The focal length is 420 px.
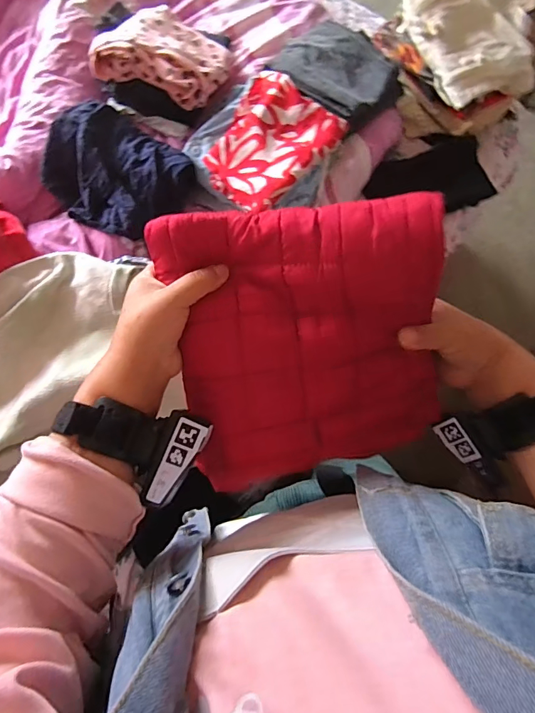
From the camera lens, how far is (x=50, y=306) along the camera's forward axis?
0.600m

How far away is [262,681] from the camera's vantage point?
204 mm

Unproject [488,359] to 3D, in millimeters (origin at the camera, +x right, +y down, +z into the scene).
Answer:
(185, 0, 369)

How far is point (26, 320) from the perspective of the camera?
58.4cm

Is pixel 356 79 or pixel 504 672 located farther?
pixel 356 79

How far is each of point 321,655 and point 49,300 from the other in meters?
0.562

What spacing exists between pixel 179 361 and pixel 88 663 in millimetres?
195

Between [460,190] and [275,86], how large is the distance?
0.449m

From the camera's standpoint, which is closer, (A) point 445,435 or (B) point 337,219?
(B) point 337,219

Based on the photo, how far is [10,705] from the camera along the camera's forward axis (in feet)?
0.671

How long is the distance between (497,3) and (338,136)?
1.208ft

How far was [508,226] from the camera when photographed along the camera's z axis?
1.455 meters

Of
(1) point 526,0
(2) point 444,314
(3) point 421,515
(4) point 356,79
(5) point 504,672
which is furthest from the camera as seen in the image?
(1) point 526,0

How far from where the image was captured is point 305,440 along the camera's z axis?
0.366 m

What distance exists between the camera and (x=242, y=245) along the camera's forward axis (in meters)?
0.321

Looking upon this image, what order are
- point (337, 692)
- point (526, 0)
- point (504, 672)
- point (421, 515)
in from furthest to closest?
point (526, 0) → point (421, 515) → point (337, 692) → point (504, 672)

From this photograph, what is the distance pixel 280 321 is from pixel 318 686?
0.217 m

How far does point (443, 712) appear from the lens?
19.1cm

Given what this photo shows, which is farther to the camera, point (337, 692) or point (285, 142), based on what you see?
point (285, 142)

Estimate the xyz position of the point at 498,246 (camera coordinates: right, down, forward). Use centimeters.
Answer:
(75.0, -36.5, 138.8)

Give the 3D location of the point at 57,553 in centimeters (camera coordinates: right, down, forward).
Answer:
(-12.7, 11.7, 26.0)

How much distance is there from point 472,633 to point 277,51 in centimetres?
93.6

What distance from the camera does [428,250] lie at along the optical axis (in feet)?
0.958
